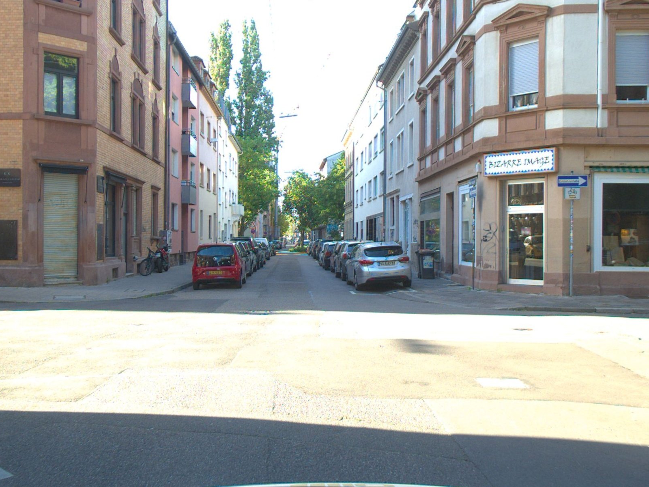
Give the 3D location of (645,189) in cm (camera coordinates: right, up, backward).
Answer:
(873, 141, -1806)

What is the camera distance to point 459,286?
68.6 feet

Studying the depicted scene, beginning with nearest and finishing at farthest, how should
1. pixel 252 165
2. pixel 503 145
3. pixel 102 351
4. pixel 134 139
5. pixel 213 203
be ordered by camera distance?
pixel 102 351 → pixel 503 145 → pixel 134 139 → pixel 213 203 → pixel 252 165

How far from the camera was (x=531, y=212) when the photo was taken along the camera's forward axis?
1897 centimetres

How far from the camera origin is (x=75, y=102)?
19931mm

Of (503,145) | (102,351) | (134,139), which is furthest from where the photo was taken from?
(134,139)

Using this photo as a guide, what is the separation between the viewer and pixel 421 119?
2953 cm

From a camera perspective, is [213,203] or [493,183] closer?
[493,183]

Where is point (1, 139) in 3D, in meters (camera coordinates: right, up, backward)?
(-9.40, 2.87, -18.79)

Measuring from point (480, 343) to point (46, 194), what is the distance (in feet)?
47.6

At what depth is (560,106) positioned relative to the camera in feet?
58.2

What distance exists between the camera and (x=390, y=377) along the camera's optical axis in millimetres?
7328

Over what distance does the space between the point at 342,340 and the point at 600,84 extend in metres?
12.1

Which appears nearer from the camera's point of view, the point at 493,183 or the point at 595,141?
the point at 595,141

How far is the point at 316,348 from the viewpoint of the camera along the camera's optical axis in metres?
9.18

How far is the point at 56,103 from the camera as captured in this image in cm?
1955

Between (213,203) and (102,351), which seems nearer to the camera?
(102,351)

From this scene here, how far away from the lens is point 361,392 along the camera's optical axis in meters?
6.68

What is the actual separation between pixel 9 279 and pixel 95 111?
548cm

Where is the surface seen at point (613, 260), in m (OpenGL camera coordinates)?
(8.20, -0.46, -18.85)

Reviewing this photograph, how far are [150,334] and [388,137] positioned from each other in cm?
3069

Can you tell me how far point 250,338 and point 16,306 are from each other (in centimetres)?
830

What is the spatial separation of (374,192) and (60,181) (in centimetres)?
2948
